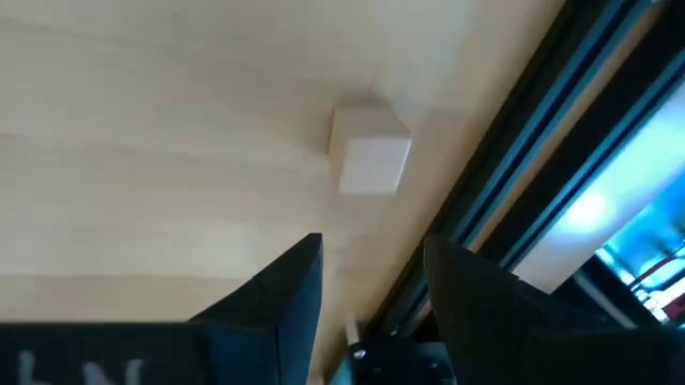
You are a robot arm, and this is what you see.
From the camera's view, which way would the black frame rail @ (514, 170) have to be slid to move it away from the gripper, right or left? right
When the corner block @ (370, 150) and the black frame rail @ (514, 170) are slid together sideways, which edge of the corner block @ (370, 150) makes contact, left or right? right
